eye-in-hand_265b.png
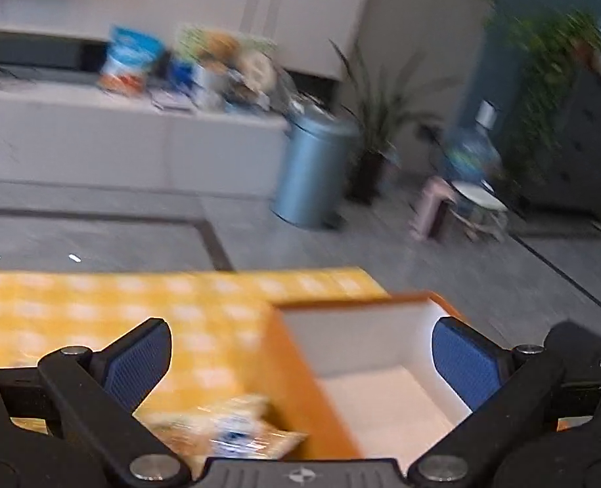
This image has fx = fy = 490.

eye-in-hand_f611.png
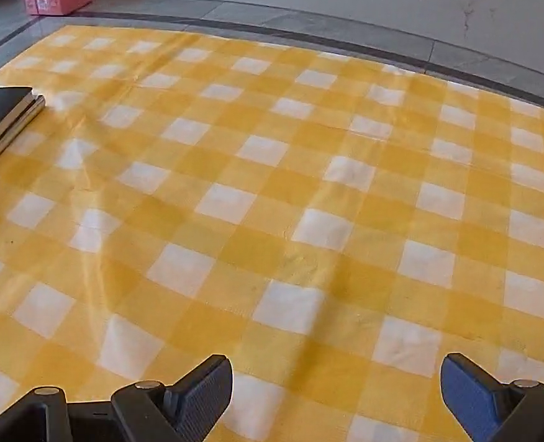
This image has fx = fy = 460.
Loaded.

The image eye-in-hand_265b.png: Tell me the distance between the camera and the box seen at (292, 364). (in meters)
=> 0.40 m
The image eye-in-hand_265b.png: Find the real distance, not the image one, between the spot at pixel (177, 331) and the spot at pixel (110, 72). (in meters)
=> 1.39 m
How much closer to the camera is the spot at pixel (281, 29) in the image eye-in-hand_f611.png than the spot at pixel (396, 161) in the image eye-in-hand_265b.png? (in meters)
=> 0.83 m
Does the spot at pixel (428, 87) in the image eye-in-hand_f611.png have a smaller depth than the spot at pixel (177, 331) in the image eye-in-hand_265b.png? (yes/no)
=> Yes
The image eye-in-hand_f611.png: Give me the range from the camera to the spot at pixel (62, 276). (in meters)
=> 0.24 m
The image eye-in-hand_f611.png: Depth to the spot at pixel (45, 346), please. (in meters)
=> 0.21 m
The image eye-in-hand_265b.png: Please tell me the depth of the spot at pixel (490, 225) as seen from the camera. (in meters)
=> 2.15 m
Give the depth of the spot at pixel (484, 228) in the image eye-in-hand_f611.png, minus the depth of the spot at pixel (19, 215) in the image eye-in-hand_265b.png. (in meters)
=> -1.06 m
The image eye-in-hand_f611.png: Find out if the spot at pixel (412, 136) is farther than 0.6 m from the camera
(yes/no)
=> No
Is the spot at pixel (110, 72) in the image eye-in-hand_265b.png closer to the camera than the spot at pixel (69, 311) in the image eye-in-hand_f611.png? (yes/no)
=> No
